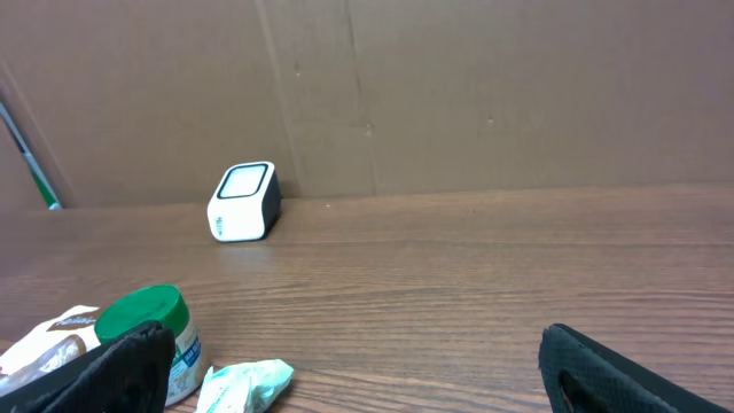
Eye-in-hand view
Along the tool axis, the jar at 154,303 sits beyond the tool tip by 17.6 centimeters.
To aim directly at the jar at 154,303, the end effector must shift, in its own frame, down.
